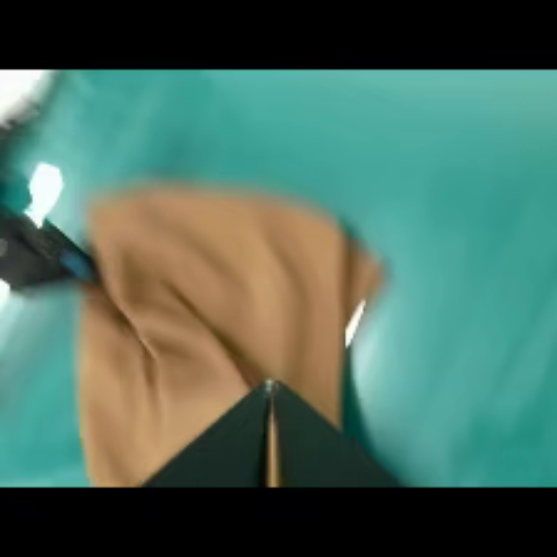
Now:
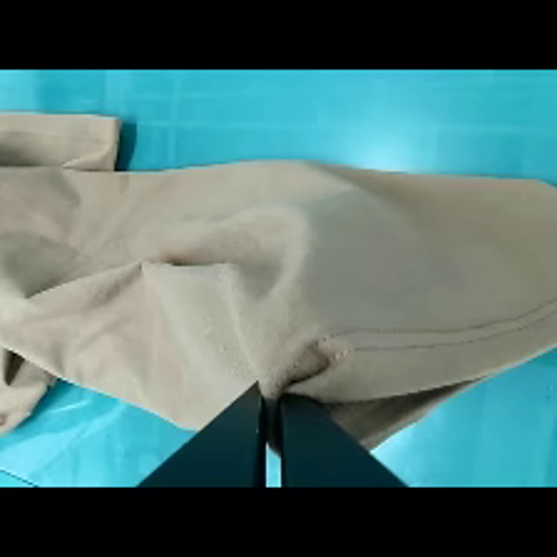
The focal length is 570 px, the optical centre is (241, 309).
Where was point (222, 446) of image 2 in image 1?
on the gripper
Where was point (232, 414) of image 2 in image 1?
on the gripper
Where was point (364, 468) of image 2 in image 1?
on the gripper
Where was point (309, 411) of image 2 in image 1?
on the gripper
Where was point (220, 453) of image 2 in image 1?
on the gripper
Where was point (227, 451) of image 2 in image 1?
on the gripper
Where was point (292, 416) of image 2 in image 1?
on the gripper
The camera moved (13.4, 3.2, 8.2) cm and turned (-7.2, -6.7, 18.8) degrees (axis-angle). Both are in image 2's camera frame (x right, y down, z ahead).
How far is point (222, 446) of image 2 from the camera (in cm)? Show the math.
Same point in image 1: it moves with the camera, so can't triangulate
Depth by eye ~ 12.2 cm
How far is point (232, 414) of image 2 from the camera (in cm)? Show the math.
Same point in image 1: it moves with the camera, so can't triangulate
Depth by eye ~ 14.2 cm
